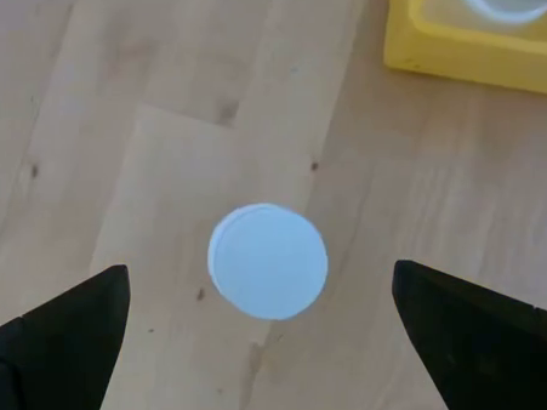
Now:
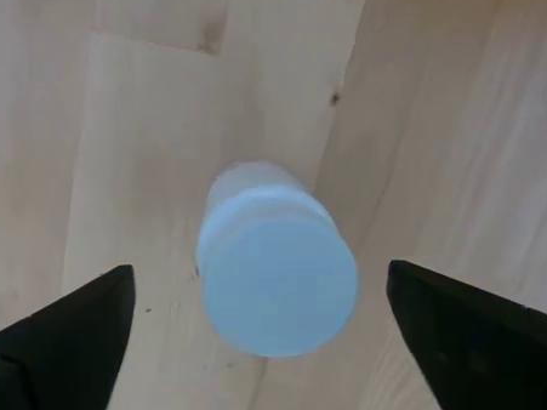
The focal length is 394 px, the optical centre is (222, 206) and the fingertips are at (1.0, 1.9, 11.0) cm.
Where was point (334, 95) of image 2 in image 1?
[313, 163]
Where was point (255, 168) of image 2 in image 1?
[254, 206]
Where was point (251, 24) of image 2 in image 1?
[256, 109]
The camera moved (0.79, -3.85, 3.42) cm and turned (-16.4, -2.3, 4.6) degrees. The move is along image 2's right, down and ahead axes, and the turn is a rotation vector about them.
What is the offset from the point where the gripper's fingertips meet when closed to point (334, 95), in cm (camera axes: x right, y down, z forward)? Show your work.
Same point in image 1: (313, 163)
Lens distortion: small
Corrected for the turn = (313, 163) rotated by (16.4, 2.3, -4.6) degrees = (329, 32)
Disparity in y = 32 - 95 = -63 px
Pixels from centre = 32 - 206 = -174 px
Depth = (focal length * move down - pixels from centre * move ahead) / disparity = (394 * (-3.85) - (-174) * 3.42) / (-63) = (-1516.9 - (-595.08)) / (-63) = -921.82 / (-63) = 14.6 cm
Right of the camera = (x - centre x) * depth / focal length = (334 - 222) * 14.6 / 394 = 4.2 cm
Down from the camera = (y - centre y) * depth / focal length = (95 - 206) * 14.6 / 394 = -4.1 cm
From the fingertips = (right, down, depth) - fingertips = (4.2, -4.1, 14.6) - (1.0, 1.9, 11.0) = (3.2, -6.0, 3.6) cm
If I closed now, would that point be between the fingertips? no
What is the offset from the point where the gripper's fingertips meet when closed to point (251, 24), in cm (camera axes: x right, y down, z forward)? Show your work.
Same point in image 1: (256, 109)
Lens distortion: small
Corrected for the turn = (256, 109) rotated by (16.4, 2.3, -4.6) degrees = (263, -28)
Disparity in y = -28 - 24 = -52 px
Pixels from centre = -28 - 206 = -234 px
Depth = (focal length * move down - pixels from centre * move ahead) / disparity = (394 * (-3.85) - (-234) * 3.42) / (-52) = (-1516.9 - (-800.28)) / (-52) = -716.62 / (-52) = 13.8 cm
Right of the camera = (x - centre x) * depth / focal length = (251 - 222) * 13.8 / 394 = 1.0 cm
Down from the camera = (y - centre y) * depth / focal length = (24 - 206) * 13.8 / 394 = -6.4 cm
From the fingertips = (right, down, depth) - fingertips = (1.0, -6.4, 13.8) - (1.0, 1.9, 11.0) = (0.0, -8.3, 2.8) cm
If I closed now, would that point be between the fingertips? no
